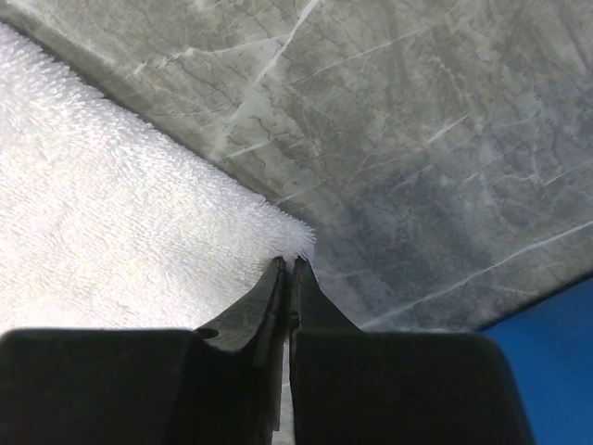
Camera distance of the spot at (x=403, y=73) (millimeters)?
124

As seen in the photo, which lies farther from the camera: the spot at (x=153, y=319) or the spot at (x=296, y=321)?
spot at (x=153, y=319)

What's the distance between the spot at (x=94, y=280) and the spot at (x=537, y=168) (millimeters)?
180

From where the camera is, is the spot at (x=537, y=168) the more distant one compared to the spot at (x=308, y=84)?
yes

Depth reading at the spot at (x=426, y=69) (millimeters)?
125

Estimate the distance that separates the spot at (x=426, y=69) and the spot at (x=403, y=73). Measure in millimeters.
8

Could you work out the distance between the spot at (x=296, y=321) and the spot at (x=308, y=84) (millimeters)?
78

